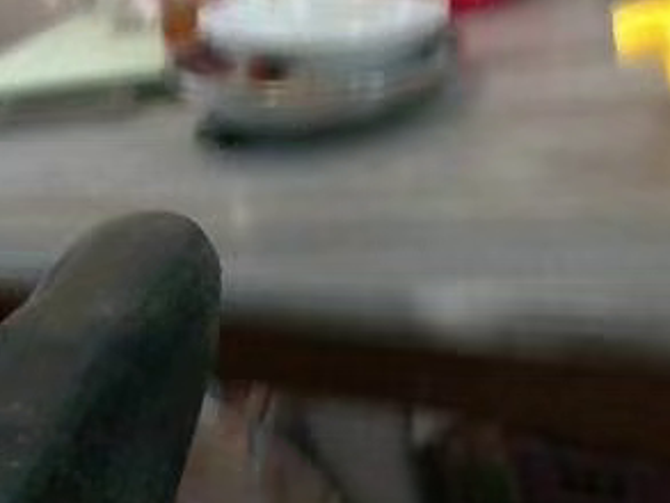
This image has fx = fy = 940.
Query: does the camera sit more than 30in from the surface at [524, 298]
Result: Nope.
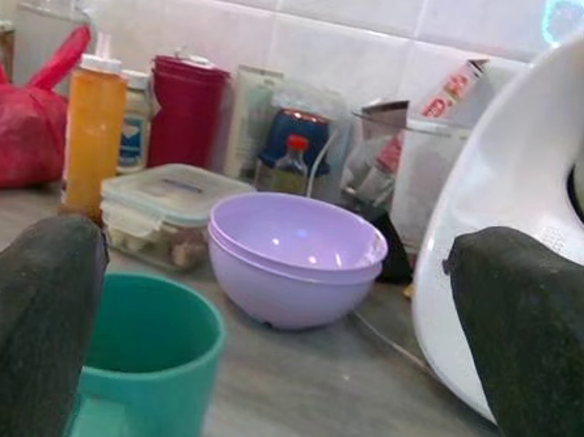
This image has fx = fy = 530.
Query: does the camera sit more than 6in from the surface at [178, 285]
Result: Yep.
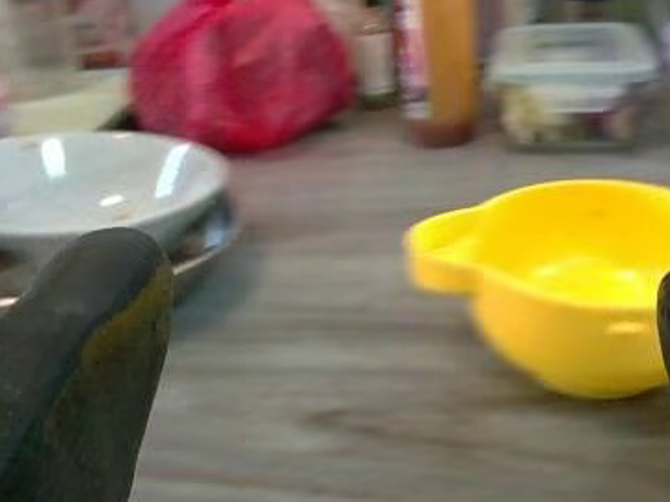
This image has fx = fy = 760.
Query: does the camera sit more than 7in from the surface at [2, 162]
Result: Yep.
